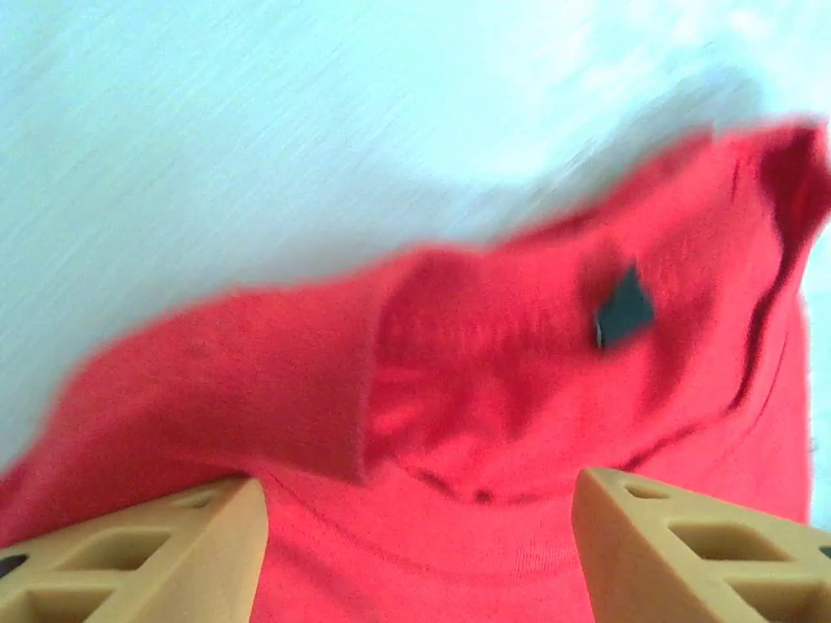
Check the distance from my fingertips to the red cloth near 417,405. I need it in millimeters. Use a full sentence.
Measured from the fingertips, the red cloth near 417,405 is 22 mm away.
